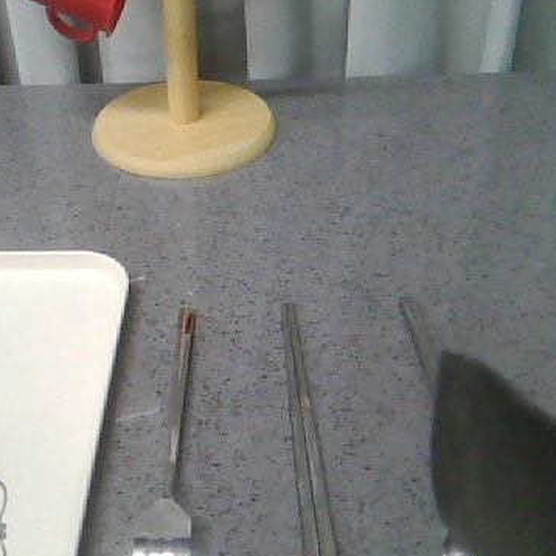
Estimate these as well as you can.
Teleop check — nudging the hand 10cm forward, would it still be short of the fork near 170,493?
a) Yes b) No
a

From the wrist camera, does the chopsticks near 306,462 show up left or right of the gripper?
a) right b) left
a

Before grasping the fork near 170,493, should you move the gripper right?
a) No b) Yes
a

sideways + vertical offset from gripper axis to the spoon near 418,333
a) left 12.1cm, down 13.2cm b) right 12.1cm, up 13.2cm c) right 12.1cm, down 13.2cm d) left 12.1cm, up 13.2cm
c

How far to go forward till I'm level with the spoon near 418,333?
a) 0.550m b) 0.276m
b

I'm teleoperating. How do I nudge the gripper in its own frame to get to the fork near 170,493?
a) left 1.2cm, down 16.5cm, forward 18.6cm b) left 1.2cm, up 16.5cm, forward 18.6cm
a

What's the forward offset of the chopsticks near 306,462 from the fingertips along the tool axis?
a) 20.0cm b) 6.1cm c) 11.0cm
a

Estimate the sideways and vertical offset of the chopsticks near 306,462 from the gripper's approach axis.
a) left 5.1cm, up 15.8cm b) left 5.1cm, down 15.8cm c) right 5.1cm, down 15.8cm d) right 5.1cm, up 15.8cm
c

